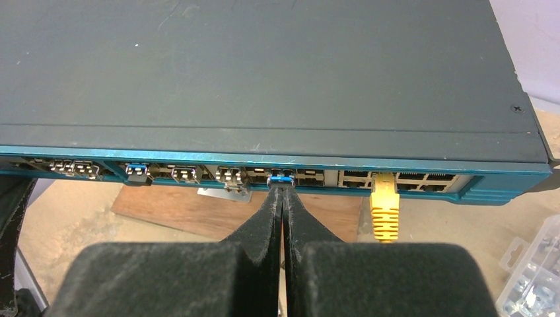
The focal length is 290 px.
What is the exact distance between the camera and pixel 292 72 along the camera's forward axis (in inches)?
6.59

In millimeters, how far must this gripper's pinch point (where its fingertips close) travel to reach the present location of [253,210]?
309

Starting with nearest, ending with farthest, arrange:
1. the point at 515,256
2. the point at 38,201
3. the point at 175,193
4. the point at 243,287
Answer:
the point at 243,287 < the point at 515,256 < the point at 175,193 < the point at 38,201

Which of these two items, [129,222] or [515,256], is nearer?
[515,256]

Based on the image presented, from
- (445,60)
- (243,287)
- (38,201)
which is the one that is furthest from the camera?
(38,201)

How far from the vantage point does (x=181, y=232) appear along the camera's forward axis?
478 millimetres

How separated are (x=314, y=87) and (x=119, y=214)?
503 millimetres

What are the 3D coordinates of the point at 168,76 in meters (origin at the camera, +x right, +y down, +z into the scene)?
(-0.074, -0.054, 0.180)

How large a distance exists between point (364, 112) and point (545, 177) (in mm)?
82

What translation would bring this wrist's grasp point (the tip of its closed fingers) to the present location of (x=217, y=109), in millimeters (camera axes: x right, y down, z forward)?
(-36, -55, 12)

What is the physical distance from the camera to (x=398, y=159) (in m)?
0.131

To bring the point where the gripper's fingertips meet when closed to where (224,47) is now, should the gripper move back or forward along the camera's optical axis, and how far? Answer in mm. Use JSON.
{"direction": "forward", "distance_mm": 39}

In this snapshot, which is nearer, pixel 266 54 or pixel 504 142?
pixel 504 142

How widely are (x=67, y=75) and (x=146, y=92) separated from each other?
6.9 cm

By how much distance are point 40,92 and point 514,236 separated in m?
0.498

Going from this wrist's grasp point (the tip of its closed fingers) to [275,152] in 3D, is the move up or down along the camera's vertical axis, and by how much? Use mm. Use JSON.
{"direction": "up", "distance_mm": 31}

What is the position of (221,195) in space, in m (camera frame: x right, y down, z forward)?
(-0.105, 0.055, 0.474)

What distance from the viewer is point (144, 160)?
0.498 feet

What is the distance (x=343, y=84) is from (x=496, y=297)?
0.341 metres

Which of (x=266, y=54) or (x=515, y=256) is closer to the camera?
(x=266, y=54)

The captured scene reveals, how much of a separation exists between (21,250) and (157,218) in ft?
1.021

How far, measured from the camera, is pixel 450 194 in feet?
0.499

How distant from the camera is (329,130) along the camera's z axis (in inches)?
5.67

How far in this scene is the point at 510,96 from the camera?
141 millimetres

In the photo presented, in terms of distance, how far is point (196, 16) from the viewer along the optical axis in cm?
20.9

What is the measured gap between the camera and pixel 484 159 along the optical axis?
12.6 centimetres

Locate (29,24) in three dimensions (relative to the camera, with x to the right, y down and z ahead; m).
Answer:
(-0.211, -0.113, 0.234)
